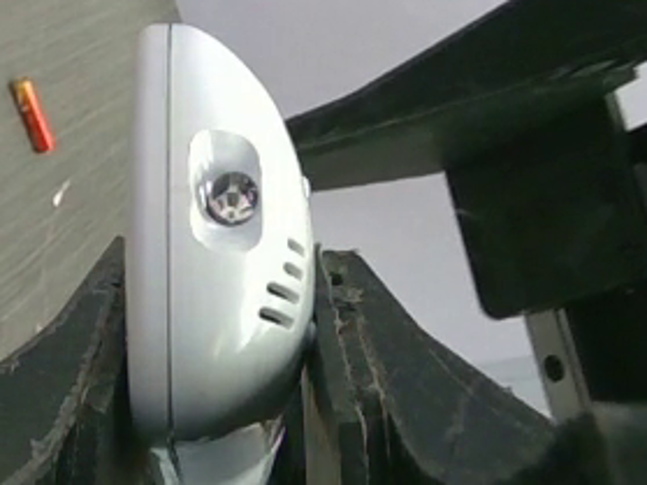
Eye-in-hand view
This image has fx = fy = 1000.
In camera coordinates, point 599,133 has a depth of 20.4 cm.
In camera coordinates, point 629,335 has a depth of 20.7 cm.
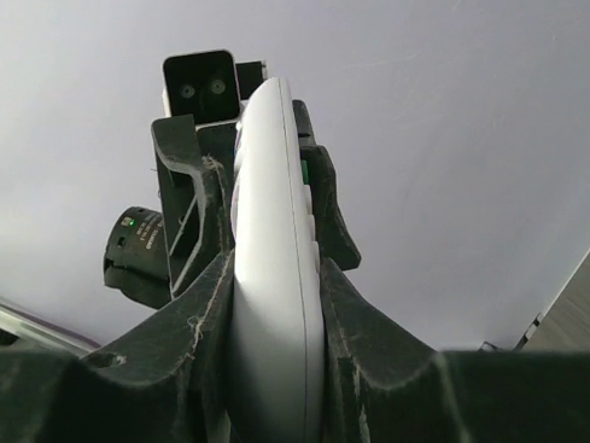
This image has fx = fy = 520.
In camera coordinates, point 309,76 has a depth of 69.7 cm.
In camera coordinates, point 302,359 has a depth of 10.5 cm.
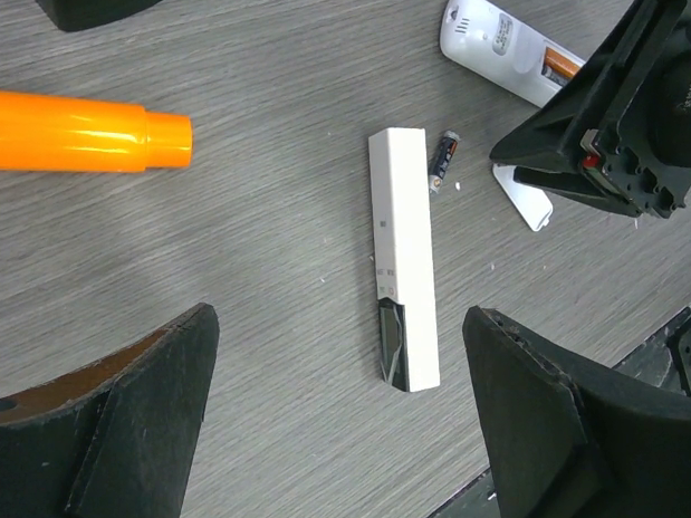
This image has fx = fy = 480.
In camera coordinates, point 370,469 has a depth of 29.8 cm.
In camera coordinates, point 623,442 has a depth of 6.7 cm.
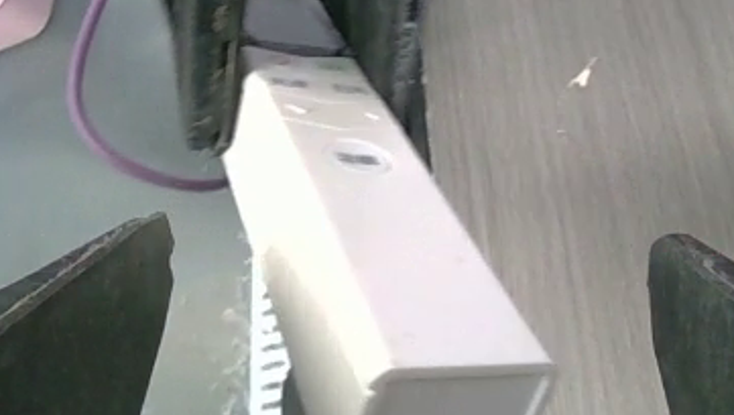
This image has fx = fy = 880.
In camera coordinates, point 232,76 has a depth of 17.6 cm.
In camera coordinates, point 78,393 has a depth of 11.5 cm.
